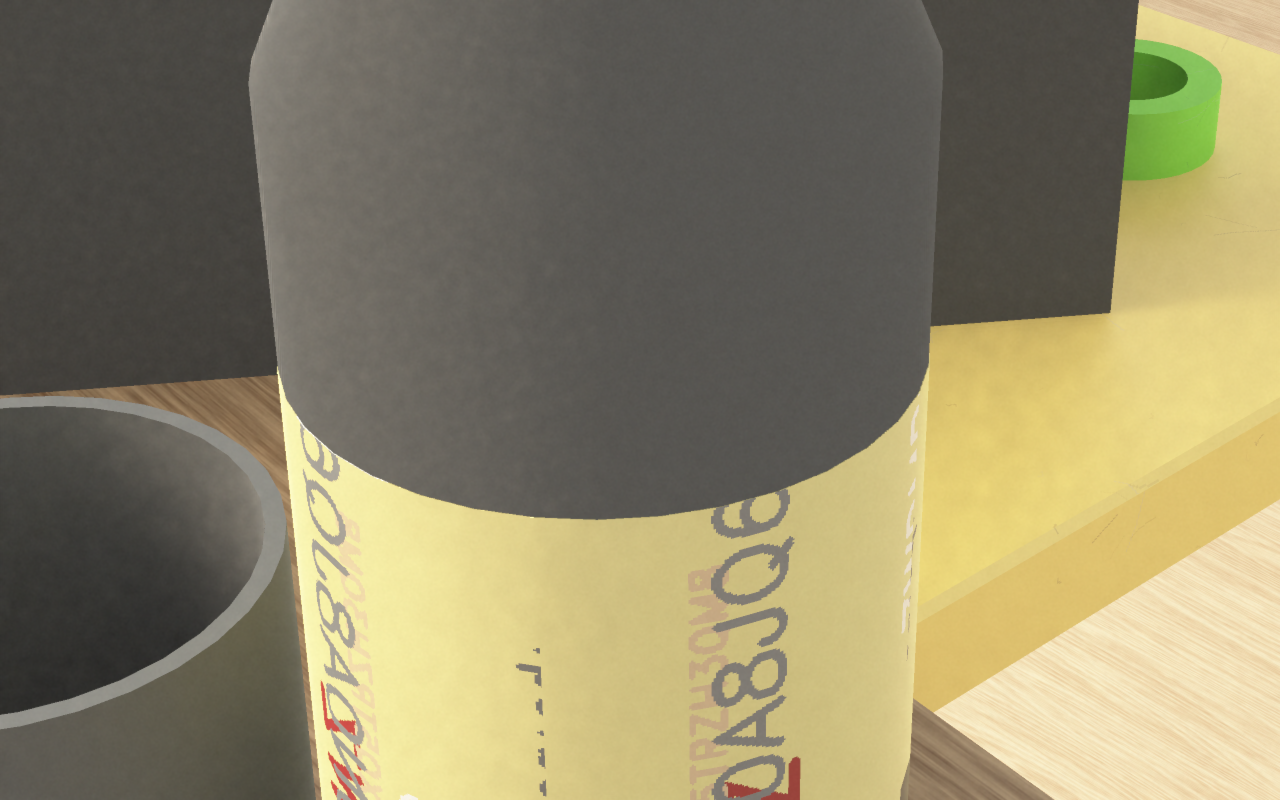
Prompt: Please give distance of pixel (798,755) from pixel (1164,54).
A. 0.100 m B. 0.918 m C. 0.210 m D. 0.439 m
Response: D

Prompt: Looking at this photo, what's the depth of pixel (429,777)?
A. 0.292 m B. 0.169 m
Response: A

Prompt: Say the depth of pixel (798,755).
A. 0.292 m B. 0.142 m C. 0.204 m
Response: A

